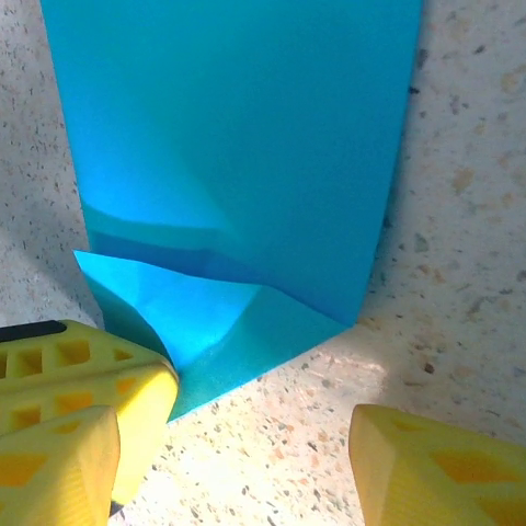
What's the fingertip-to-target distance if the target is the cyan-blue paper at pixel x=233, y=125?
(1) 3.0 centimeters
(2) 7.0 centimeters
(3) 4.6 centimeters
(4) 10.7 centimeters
2
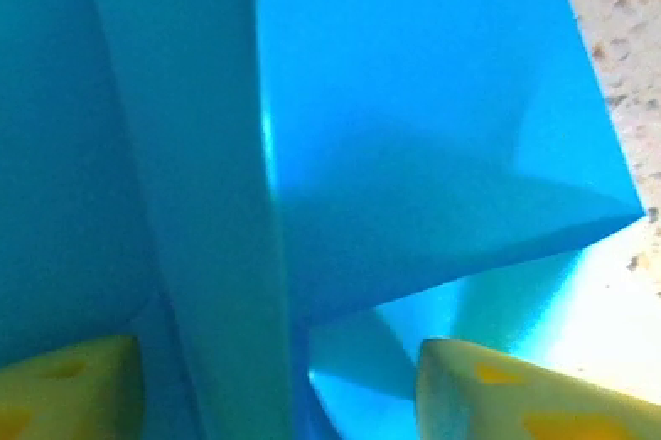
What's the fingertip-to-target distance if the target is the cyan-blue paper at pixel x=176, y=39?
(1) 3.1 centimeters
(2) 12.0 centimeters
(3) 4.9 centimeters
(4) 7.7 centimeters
3
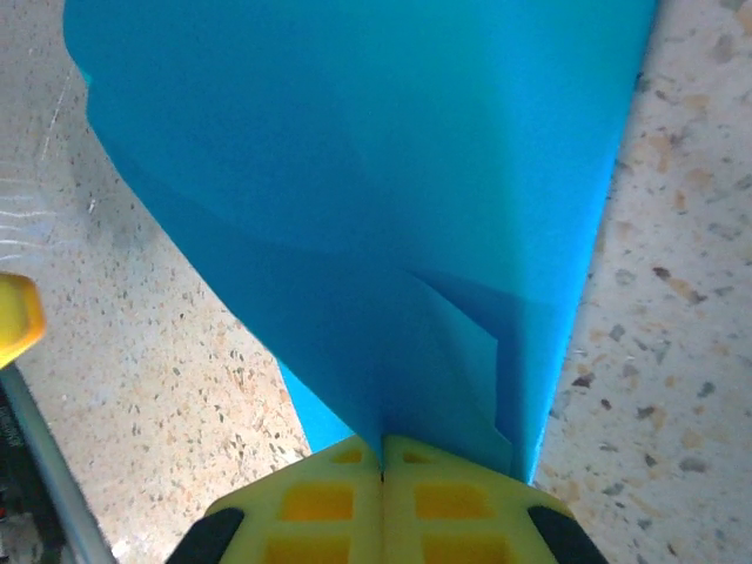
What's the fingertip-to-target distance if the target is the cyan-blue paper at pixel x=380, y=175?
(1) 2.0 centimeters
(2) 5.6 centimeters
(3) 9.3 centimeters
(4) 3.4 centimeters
2
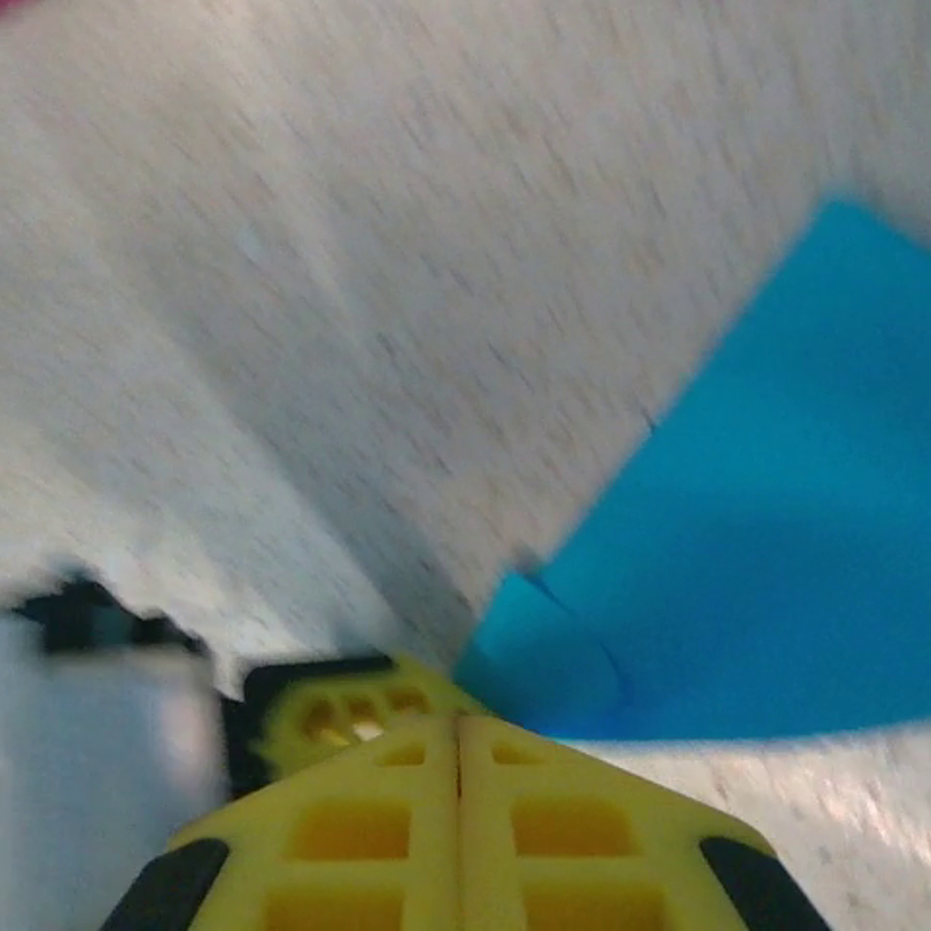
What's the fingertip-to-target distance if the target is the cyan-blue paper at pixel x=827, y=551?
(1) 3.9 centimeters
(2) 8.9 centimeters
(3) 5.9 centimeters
2
